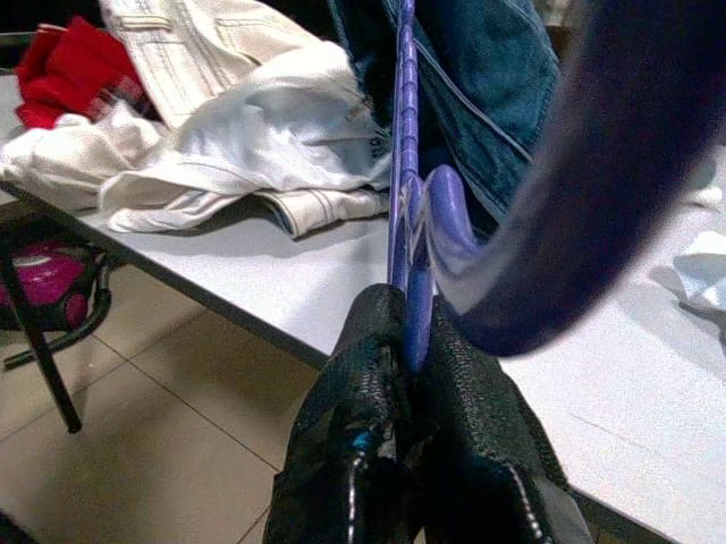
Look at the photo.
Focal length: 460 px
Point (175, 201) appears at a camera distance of 334 mm.
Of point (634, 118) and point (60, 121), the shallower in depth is point (634, 118).
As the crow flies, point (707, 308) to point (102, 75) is 584 mm.
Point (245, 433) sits 951 mm from the camera.
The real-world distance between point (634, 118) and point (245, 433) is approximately 1009 mm.
